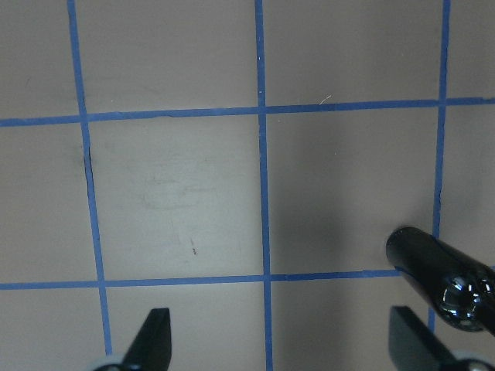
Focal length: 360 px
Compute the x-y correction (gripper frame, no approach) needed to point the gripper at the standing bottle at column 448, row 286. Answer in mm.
right by 185, then down by 62
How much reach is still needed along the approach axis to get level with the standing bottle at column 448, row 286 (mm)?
189
